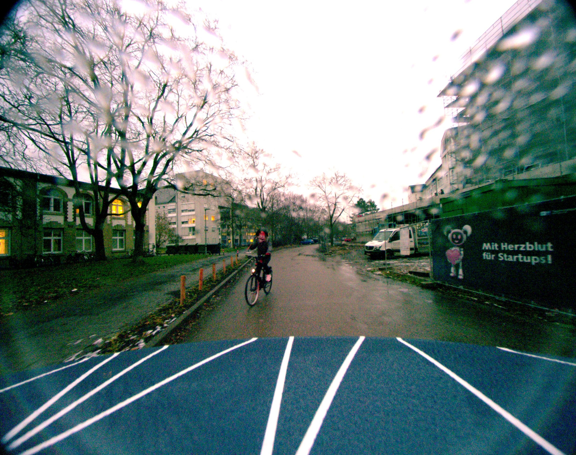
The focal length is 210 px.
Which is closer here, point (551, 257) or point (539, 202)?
point (551, 257)

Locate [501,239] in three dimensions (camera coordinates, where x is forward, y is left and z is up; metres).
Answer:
(4.05, -4.25, -0.24)

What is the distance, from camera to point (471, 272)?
4721mm

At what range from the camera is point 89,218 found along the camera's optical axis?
69.6 feet

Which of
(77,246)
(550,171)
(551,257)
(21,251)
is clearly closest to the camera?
(551,257)

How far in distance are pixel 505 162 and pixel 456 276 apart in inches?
942

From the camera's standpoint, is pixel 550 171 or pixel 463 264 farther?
pixel 550 171

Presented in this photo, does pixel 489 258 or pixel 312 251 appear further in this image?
pixel 312 251

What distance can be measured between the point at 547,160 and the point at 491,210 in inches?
813

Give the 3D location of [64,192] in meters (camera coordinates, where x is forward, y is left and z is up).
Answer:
(19.63, 20.38, 3.17)

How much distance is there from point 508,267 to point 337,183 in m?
26.4

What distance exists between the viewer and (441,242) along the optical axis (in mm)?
5667

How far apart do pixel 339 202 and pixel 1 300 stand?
25.8 metres

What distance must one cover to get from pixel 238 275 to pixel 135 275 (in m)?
5.01

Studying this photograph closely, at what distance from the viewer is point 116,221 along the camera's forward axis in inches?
918

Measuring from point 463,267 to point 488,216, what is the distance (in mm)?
1703

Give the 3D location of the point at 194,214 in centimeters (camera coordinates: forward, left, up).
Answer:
(5417, 2392, 329)

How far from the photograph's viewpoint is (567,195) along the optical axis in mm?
4805

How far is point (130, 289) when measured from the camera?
7.23m

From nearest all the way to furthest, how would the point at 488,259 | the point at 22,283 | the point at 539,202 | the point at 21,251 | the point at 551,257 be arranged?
the point at 551,257 → the point at 488,259 → the point at 539,202 → the point at 22,283 → the point at 21,251

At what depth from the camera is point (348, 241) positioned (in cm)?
5067

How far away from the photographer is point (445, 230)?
5.55 meters

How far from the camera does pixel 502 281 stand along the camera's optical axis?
4.00 m
